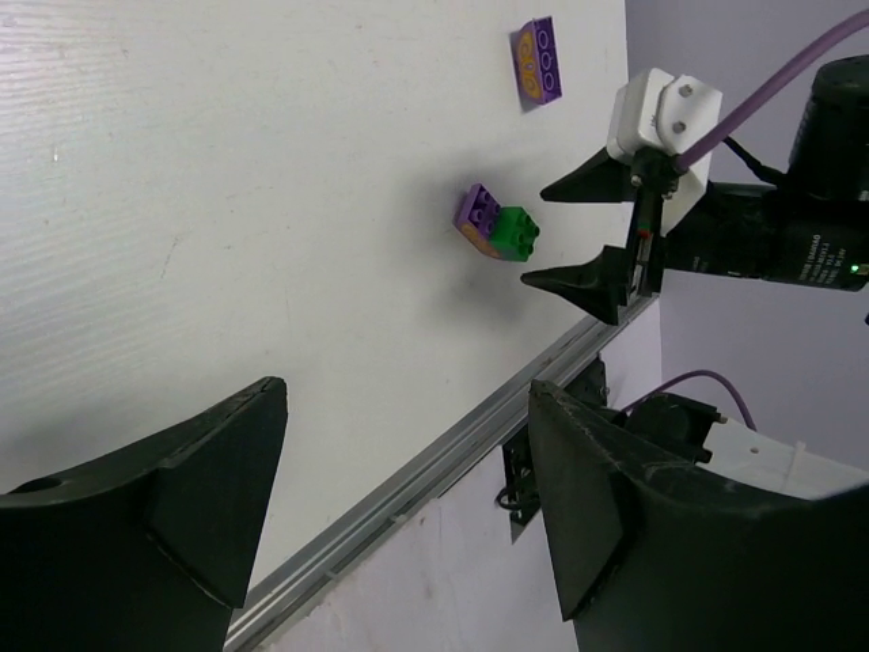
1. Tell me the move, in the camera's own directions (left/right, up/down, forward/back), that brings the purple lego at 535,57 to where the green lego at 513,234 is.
left: 2 cm, down: 15 cm, back: 2 cm
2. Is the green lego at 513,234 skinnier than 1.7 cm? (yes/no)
no
